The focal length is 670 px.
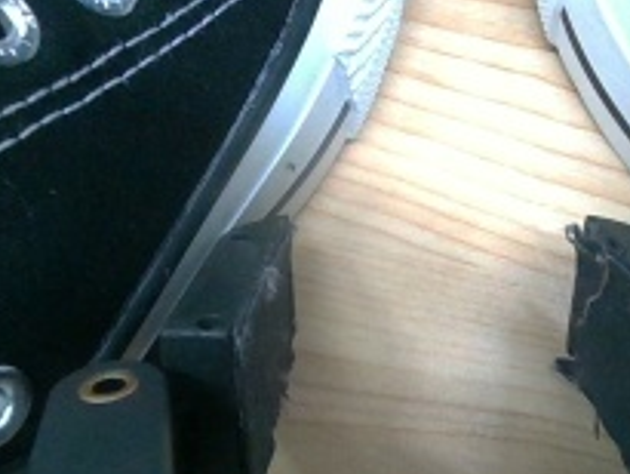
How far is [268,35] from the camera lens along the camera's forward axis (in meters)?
0.109

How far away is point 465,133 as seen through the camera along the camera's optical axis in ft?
0.426

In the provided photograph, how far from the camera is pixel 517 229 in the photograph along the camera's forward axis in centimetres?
11.8

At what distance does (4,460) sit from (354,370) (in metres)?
0.053

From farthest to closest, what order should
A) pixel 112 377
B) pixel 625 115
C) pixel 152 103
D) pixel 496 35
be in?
pixel 496 35 → pixel 625 115 → pixel 152 103 → pixel 112 377

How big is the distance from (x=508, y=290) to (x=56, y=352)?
7.1 centimetres

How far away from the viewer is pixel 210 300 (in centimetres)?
7.4

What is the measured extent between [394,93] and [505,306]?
51 mm

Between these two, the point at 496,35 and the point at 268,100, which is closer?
the point at 268,100

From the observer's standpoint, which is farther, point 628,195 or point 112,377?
point 628,195

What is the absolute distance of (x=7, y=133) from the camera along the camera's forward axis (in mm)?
76

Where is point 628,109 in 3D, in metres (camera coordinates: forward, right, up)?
(0.112, 0.055, 0.022)

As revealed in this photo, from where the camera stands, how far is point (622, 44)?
107mm

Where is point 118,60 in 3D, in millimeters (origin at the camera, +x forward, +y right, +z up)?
(87, -25, 23)

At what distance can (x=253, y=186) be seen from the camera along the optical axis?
0.316 feet

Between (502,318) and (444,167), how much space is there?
0.105ft

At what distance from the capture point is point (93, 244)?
8.7 cm

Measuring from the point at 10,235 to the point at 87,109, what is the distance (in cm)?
1.8

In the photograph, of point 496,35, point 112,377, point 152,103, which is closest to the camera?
point 112,377

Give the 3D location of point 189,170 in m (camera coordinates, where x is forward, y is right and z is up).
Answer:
(0.095, -0.017, 0.009)

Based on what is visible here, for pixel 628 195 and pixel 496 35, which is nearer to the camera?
pixel 628 195

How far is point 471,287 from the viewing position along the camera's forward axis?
11.3 cm

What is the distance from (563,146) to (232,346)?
3.43 inches
